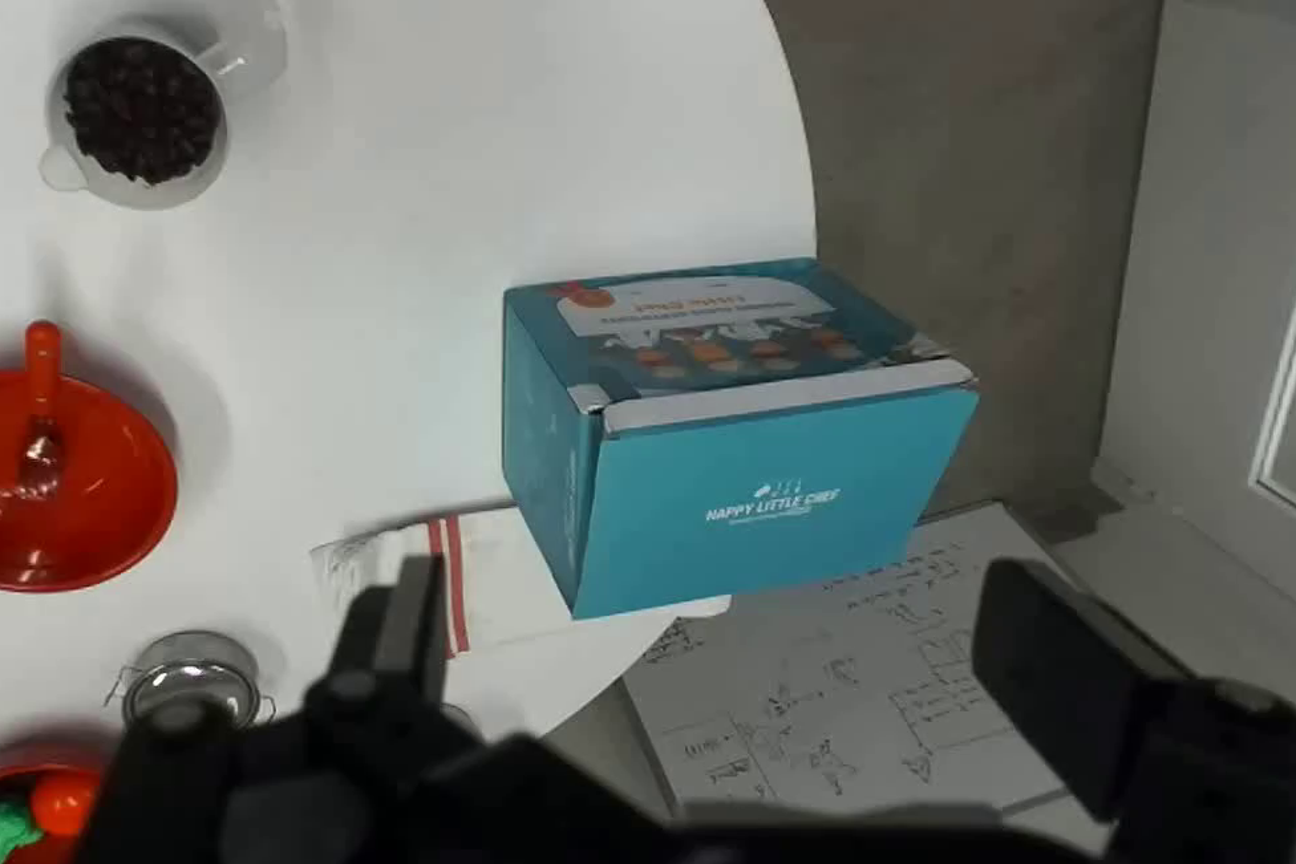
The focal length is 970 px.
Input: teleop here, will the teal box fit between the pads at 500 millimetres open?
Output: Yes.
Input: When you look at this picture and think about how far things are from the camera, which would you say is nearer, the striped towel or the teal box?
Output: teal box
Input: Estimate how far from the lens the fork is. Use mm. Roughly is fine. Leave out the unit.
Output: 519
